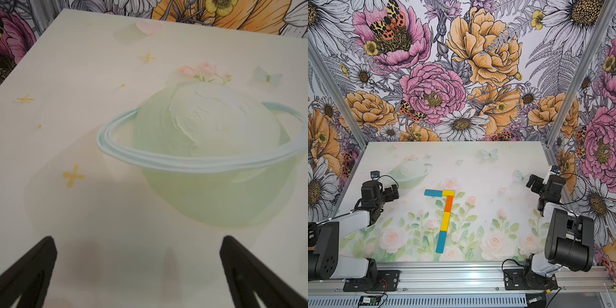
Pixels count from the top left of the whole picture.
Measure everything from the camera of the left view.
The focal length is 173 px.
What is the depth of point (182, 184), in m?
0.187
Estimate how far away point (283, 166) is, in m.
0.200
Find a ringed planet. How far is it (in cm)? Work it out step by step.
Position in the image: (206, 149)
Edge pixels: (118, 115), (293, 183)
Size in the image = sqrt((293 - 118)^2 + (183 - 115)^2) = 188 px
Physical size: about 21.8 cm
Depth = focal length * physical size / size in the image = 173 * 21.8 / 188 = 20.1 cm
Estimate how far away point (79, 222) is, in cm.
16.8
